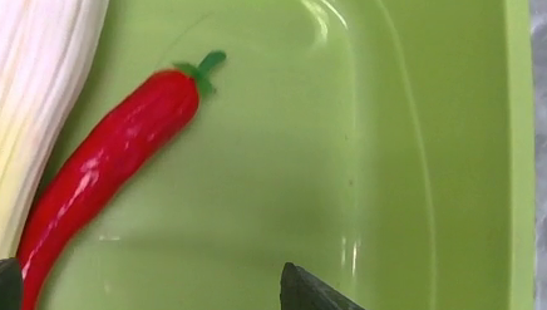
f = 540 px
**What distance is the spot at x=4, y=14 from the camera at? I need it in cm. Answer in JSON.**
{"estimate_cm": 19.6}

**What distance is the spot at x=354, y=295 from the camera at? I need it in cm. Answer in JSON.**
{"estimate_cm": 25.5}

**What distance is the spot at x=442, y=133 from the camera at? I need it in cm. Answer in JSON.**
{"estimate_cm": 22.5}

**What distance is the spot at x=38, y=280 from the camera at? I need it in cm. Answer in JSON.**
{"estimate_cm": 20.7}

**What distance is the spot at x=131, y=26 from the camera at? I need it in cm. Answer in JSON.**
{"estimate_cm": 24.6}

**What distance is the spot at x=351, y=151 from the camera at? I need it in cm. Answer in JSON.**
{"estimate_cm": 26.1}

